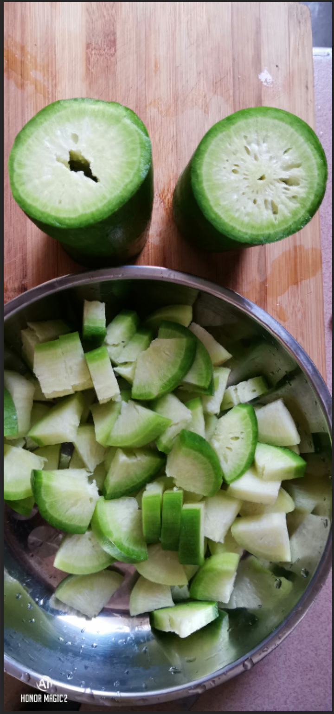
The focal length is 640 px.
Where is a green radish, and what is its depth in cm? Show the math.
Location: (86, 179)
Edge pixels: (56, 101), (118, 262)
Apparent span = √((118 - 56)² + (262 - 101)²) = 173 px
Real span ≈ 9.3 cm
Depth = focal length · real span / apparent span = 640 · 9.3 / 173 = 34.4 cm
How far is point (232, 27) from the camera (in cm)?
45.6
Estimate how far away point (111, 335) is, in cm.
43.6
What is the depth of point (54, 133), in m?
0.341
